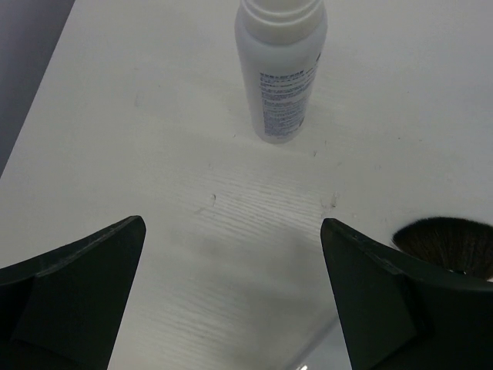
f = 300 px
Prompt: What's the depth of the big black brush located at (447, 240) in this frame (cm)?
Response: approximately 21.9 cm

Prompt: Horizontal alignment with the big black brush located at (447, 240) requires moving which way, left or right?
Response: right

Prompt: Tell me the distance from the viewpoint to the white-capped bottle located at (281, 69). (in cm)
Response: approximately 14.4 cm

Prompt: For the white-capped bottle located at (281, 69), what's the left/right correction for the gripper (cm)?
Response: 2.4 cm right

